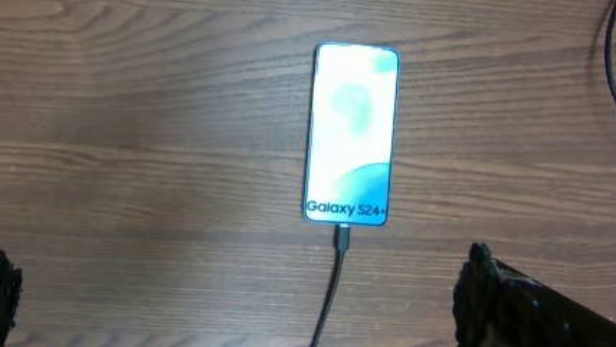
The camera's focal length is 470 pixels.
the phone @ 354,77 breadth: 75mm
